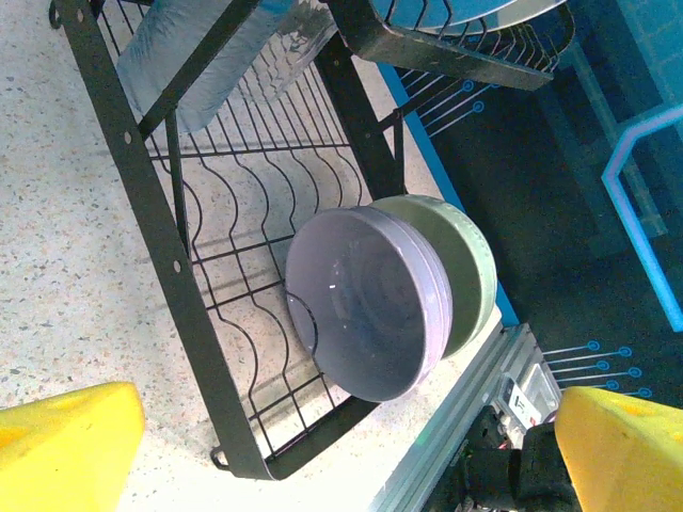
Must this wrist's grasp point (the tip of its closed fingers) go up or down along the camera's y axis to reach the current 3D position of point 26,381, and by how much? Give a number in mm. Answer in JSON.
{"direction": "down", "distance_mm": 42}

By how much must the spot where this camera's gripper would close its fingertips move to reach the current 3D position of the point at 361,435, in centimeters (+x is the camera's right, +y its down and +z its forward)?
(1.8, 14.4, 31.6)

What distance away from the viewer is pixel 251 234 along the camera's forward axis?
0.394 m

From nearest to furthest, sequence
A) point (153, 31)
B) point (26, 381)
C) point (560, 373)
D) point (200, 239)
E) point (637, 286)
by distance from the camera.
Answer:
point (26, 381)
point (153, 31)
point (200, 239)
point (637, 286)
point (560, 373)

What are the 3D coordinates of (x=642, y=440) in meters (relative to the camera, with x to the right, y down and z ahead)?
(0.049, 0.030, 0.067)

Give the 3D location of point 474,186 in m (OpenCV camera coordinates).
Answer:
(0.224, -0.117, 0.700)

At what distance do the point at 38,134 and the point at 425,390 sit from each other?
0.449 m

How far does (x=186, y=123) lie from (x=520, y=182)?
1.681 ft

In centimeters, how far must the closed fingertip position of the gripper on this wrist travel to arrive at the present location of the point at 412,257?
19.1

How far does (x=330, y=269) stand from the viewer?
14.52 inches

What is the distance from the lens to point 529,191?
25.55 inches

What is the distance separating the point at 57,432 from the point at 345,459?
36.1cm

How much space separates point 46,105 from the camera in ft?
1.007

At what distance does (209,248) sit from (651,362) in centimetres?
66.4

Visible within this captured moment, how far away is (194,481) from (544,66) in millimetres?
415

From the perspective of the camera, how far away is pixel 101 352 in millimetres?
281

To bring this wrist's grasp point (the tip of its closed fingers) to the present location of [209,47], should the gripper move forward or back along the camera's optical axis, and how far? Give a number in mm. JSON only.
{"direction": "forward", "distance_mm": 121}

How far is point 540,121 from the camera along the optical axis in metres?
0.607

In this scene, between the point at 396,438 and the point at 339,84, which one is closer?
the point at 396,438

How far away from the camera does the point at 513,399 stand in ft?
1.949

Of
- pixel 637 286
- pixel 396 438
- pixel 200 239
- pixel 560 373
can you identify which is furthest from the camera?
pixel 560 373

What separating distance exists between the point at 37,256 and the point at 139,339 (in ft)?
0.283

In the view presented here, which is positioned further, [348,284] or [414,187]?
[414,187]

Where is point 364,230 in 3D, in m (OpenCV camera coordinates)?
(0.018, -0.020, 0.333)

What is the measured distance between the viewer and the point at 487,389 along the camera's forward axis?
0.578 m

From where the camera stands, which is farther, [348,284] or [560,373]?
[560,373]

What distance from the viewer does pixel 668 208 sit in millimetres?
549
